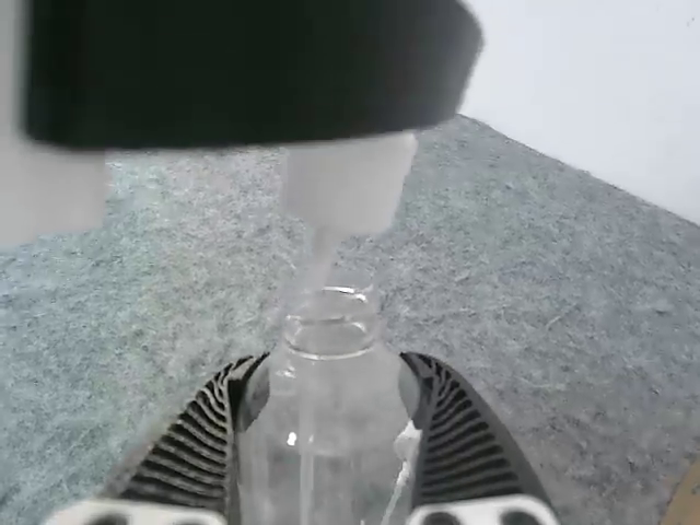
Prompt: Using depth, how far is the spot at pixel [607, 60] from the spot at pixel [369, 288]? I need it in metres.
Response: ~0.267 metres

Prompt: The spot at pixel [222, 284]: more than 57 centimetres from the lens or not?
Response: no

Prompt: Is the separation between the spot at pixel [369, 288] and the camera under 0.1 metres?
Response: no

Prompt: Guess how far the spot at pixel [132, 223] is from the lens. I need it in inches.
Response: ~12.7 inches

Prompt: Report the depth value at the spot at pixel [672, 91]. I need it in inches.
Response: ~14.6 inches

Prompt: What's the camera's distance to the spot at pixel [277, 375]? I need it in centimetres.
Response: ~12.0 centimetres

